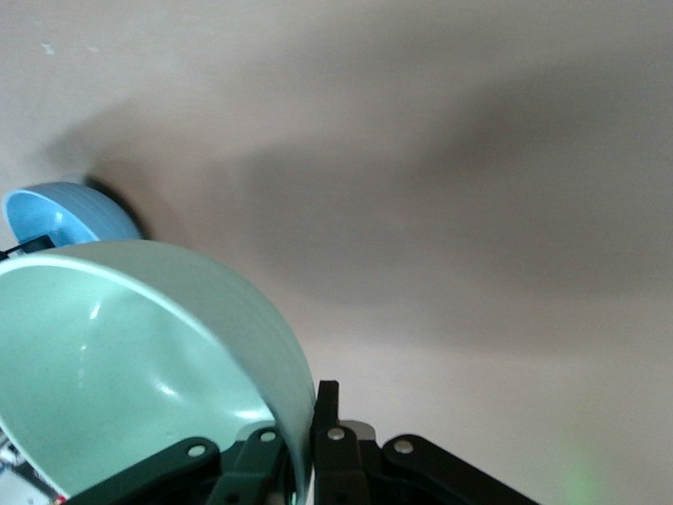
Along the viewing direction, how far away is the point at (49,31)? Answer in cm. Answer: 29.9 cm
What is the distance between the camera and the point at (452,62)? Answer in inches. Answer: 7.9 in
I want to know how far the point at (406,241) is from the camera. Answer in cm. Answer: 28.0 cm
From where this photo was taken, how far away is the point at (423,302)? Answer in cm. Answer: 30.6 cm
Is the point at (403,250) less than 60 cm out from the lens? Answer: yes
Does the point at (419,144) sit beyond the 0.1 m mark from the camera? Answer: yes
